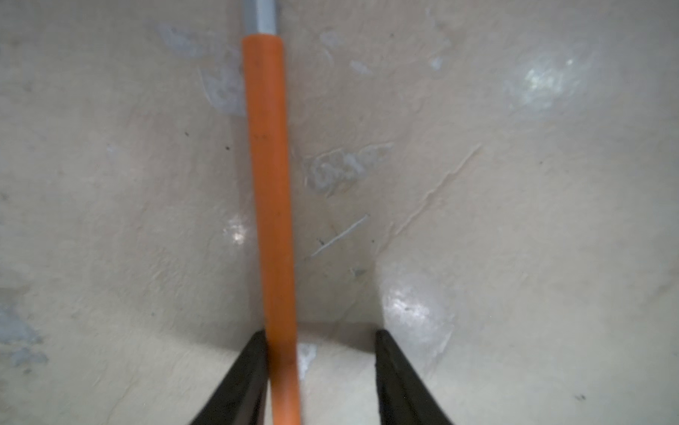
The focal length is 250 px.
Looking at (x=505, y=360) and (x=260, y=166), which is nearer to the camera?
(x=260, y=166)

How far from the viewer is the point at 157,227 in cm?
7.9

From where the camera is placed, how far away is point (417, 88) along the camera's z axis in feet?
0.238

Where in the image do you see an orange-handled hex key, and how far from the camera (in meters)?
[268, 179], 0.070 meters

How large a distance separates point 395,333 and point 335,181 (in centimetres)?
5.8

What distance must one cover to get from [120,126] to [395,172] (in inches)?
3.29

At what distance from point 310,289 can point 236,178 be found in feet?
0.142

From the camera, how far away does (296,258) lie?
0.281ft

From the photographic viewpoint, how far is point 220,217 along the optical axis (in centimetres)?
8.0

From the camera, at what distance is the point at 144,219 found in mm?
78

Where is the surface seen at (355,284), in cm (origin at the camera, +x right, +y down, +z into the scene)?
(0.5, 2.3, 9.0)

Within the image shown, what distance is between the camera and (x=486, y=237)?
8.8 centimetres

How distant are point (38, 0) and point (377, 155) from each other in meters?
0.100

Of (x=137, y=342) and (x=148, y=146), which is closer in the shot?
(x=148, y=146)

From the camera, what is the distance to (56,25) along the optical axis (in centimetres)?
6.1

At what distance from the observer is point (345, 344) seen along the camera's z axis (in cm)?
9.8

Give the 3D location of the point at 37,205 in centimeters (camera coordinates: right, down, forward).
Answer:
(-9.8, -0.2, 7.5)
